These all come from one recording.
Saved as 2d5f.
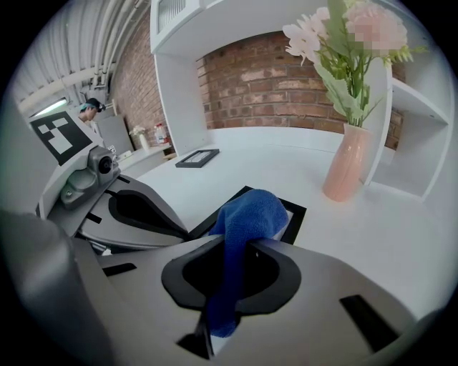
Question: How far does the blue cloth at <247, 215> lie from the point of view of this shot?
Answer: Around 9.9 centimetres.

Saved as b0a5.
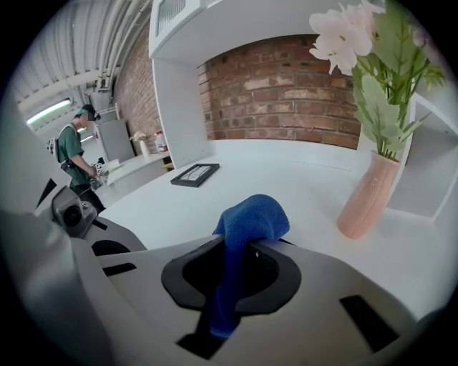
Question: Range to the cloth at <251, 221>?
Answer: Around 9.6 centimetres.

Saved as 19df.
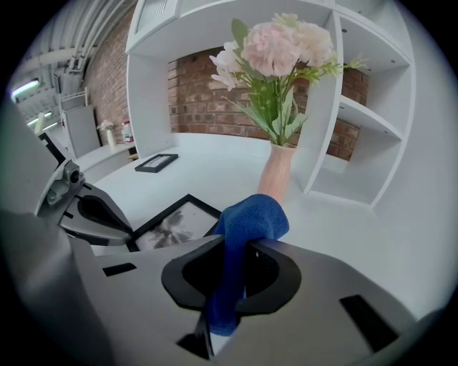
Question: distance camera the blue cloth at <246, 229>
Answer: Looks like 9.2 centimetres.

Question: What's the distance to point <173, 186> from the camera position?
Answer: I'd estimate 26.8 centimetres.

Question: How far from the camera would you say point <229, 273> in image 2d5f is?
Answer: Point <229, 273> in image 2d5f sits about 8.5 centimetres away.

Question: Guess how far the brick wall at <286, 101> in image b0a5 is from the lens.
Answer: It's 36.2 centimetres away.

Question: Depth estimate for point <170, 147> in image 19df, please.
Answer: 58.2 centimetres.

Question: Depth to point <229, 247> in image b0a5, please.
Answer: I'd say 8.6 centimetres.

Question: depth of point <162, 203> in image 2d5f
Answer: It's roughly 11.7 centimetres from the lens.

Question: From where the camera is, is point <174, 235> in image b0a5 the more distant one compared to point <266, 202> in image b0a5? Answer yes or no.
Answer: yes

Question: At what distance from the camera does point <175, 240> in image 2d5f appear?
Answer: 9.3 centimetres.

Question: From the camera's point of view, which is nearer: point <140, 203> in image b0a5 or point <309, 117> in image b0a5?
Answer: Point <140, 203> in image b0a5, I think.

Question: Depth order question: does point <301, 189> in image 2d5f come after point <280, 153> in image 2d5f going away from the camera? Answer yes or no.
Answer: no

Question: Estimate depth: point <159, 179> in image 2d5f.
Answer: It's roughly 31.0 centimetres from the lens.

